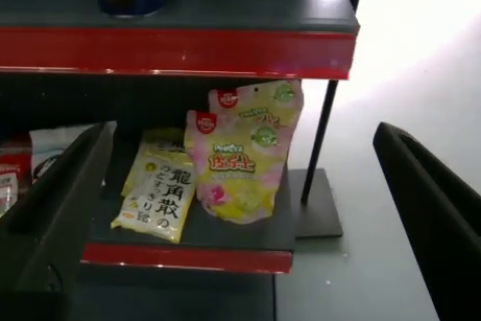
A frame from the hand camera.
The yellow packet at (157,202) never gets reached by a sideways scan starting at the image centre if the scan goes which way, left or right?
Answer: right
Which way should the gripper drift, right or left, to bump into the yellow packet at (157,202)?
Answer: left
